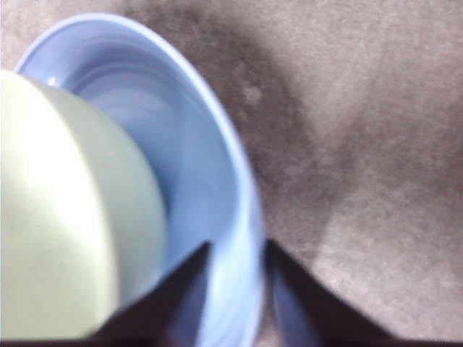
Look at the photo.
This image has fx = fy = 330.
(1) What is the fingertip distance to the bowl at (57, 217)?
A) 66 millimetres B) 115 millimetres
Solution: B
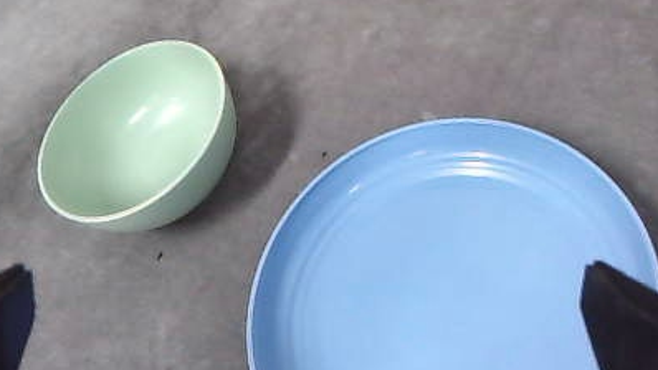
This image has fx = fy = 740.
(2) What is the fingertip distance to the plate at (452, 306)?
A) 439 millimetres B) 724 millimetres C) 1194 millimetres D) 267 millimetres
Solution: D
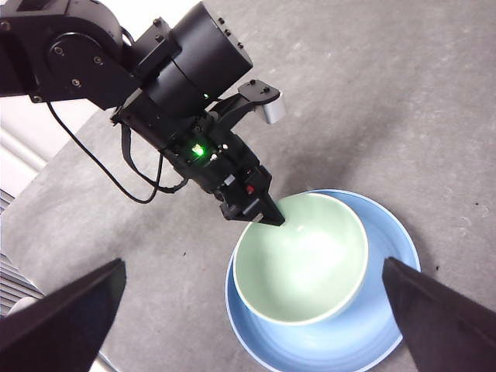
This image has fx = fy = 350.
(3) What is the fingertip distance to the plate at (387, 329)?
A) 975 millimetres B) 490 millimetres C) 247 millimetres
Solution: C
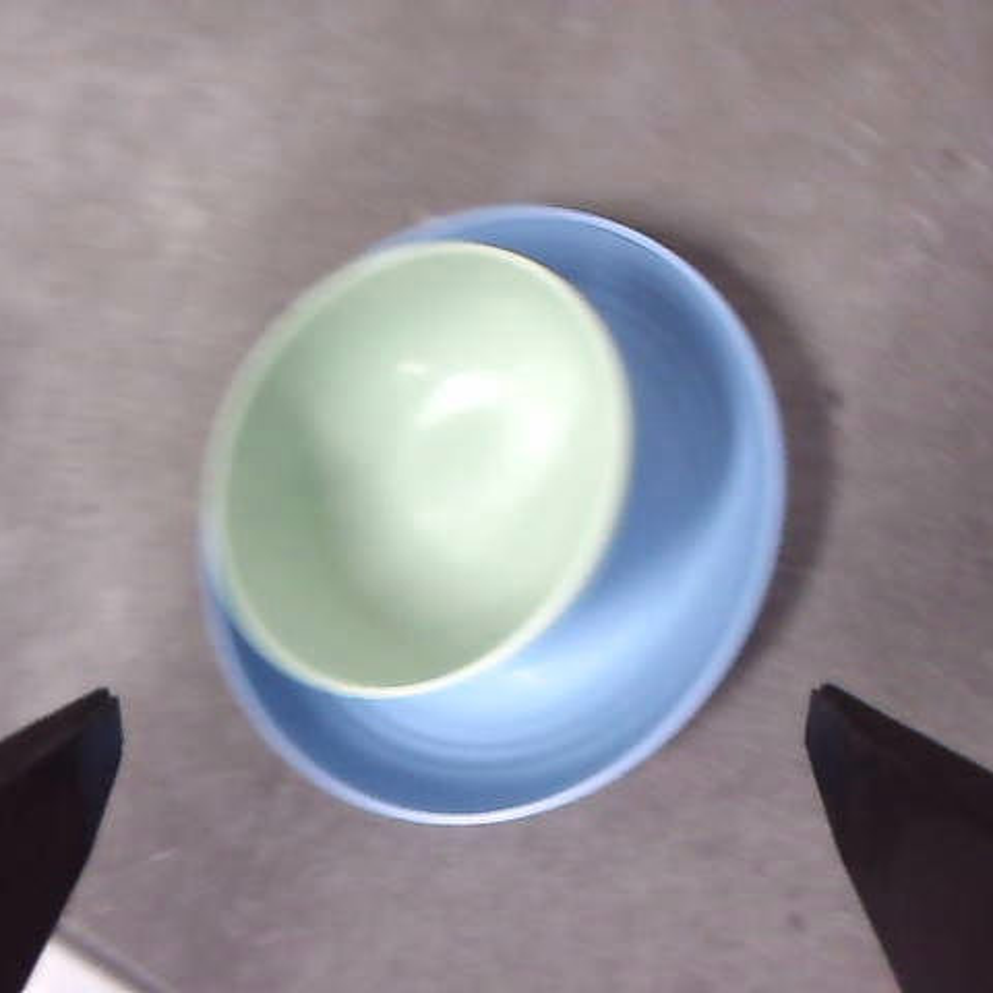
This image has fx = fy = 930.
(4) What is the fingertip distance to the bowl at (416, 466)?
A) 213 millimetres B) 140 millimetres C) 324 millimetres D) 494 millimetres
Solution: A
